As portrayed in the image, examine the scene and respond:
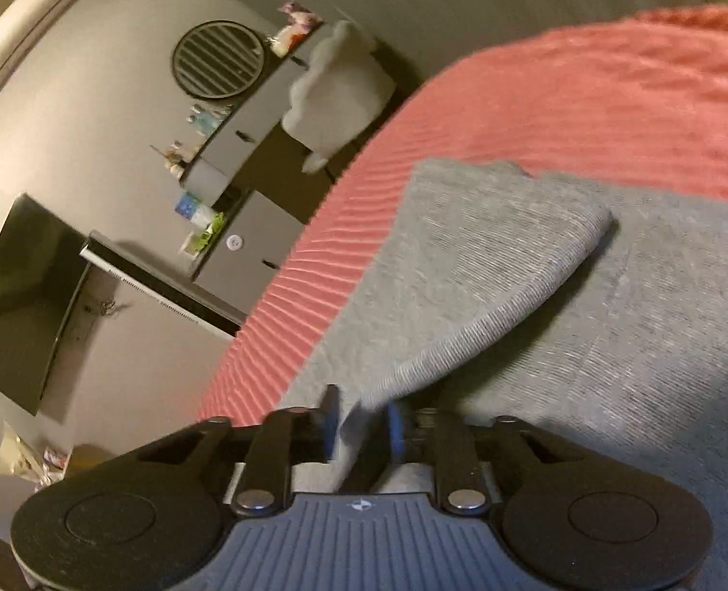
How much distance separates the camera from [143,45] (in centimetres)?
111.2

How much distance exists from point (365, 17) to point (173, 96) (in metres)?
0.900

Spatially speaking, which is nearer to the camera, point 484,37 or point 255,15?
point 484,37

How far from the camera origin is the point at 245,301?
1300mm

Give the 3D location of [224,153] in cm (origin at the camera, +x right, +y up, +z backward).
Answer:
(-50.2, 51.8, -115.2)

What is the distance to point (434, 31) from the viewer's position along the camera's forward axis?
3.180 ft

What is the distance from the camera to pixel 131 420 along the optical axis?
1.583 metres

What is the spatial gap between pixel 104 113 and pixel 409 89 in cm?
136.0

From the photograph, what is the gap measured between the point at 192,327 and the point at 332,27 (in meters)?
1.551

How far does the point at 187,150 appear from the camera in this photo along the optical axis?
136.8cm

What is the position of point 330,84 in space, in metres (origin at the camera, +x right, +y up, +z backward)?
(-0.109, 0.686, -1.014)

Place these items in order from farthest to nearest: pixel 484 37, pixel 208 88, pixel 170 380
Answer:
pixel 170 380 > pixel 208 88 > pixel 484 37

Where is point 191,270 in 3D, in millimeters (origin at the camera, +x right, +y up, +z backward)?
(-671, 104, -1276)

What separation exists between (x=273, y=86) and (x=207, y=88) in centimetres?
43.2

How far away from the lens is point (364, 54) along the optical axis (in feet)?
3.515

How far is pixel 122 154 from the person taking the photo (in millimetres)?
1235

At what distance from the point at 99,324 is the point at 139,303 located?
0.832 ft

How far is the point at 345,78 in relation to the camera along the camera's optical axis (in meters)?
1.032

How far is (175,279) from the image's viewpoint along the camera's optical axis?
57.22 inches

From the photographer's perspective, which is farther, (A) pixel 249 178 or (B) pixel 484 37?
(A) pixel 249 178

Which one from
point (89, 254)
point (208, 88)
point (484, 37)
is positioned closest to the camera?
point (484, 37)

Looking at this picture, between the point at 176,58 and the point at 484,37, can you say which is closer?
the point at 484,37

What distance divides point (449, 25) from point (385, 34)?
27.6cm
